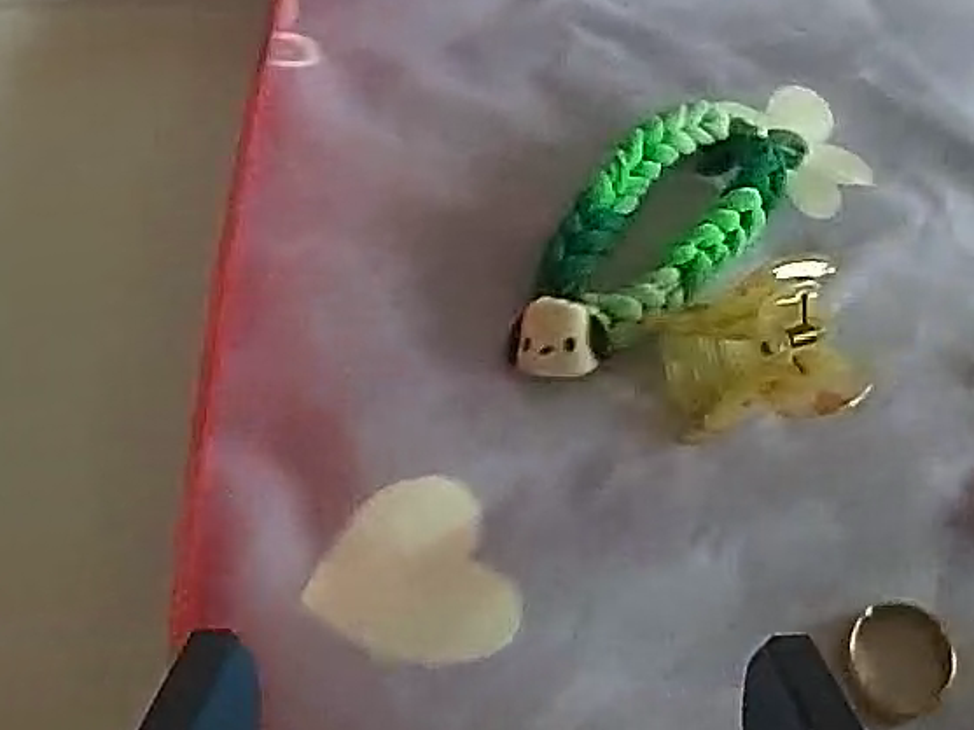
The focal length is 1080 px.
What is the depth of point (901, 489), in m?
0.210
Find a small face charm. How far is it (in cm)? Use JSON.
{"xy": [555, 342], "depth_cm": 20.9}
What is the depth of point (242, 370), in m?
0.208
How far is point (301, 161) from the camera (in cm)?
24.1
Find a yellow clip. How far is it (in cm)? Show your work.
Position in the image: (749, 349)
Endpoints: (666, 382), (827, 332)
Apparent span = sqrt((827 - 666)^2 + (382 - 332)^2) = 169 px
Physical span: about 3.4 cm
Distance = focal length * physical span / apparent span = 1080 * 3.4 / 169 = 21.7 cm
